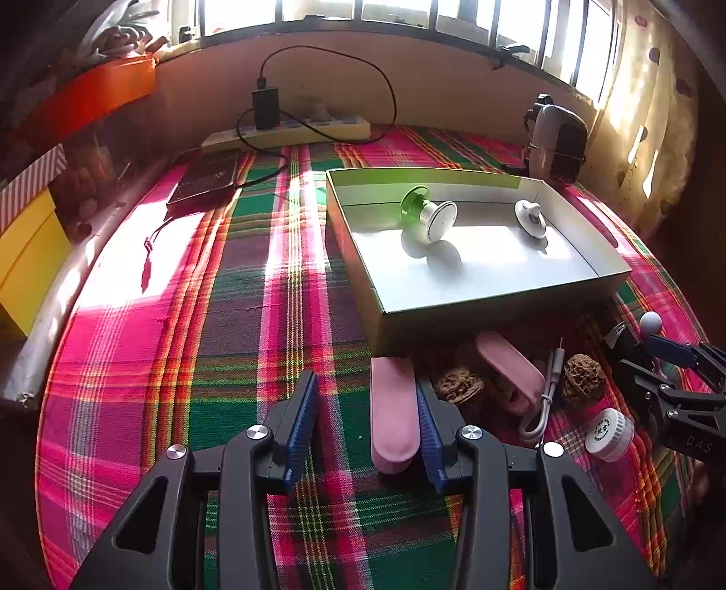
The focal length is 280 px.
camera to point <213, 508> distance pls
The camera is 3.3 in from point <213, 508>.
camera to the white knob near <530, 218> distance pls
The camera is 8.4 in from the white knob near <530, 218>.
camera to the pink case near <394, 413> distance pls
The camera is 3.9 in from the pink case near <394, 413>.
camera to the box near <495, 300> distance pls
The camera is 4.8 in from the box near <495, 300>.
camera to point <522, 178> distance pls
The camera is 9.4 in from point <522, 178>.
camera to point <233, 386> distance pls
The camera is 4.9 in from point <233, 386>.
